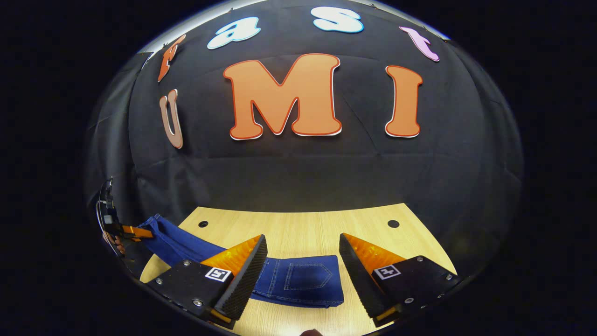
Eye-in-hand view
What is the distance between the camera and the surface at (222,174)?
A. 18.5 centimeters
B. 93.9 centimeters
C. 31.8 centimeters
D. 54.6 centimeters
D
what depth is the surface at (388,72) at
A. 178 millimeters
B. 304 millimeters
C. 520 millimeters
B
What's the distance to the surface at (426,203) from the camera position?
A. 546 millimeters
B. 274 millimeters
A
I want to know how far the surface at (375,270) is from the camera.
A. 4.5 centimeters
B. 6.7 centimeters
B
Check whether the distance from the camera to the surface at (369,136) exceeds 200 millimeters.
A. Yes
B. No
A
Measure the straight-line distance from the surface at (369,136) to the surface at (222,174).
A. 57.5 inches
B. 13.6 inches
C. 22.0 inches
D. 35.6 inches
C
